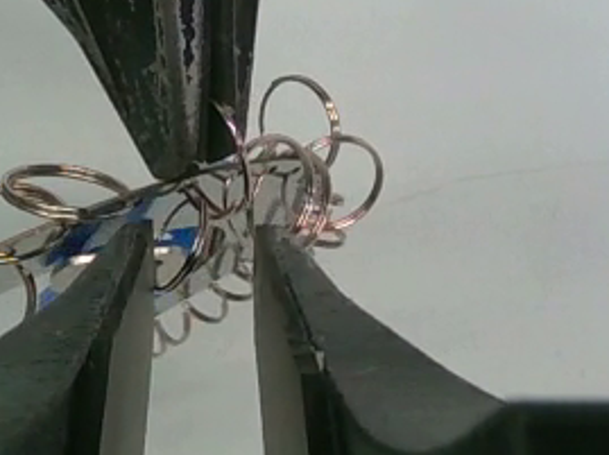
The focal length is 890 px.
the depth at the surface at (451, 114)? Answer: That's 53.5 cm.
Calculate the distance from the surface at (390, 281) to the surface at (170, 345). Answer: Just about 12.8 cm.
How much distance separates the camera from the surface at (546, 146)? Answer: It's 56.3 cm away.
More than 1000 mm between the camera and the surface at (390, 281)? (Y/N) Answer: N
